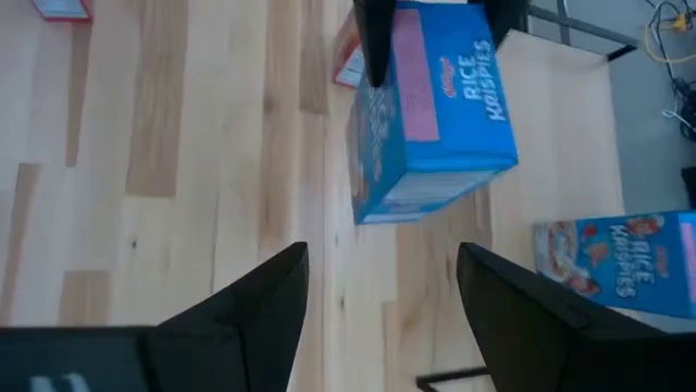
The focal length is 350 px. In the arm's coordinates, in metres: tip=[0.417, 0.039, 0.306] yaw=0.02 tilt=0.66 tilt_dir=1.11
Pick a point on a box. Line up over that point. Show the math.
Box: at (430, 109)
Spot straight below the gripper: (268, 272)
Error right in the picture ≈ 0.019 m
Error up in the picture ≈ 0.055 m
Picture right, in the arm's axes = (cos(yaw), sin(yaw)) = (cos(0.02), sin(0.02)) = (1.000, 0.020)
Picture up, in the arm's axes = (-sin(yaw), cos(yaw)) = (-0.020, 1.000)
Move = error right * picture right + error up * picture up = 0.019 * (1.000, 0.020) + 0.055 * (-0.020, 1.000) = (0.018, 0.055) m
Goal = tip + move = (0.417, 0.039) + (0.018, 0.055) = (0.435, 0.094) m
Length of the move = sqrt(0.018^2 + 0.055^2) = 0.058 m
Lined up already (within 0.02 m)? 0.058 >= 0.02, so no
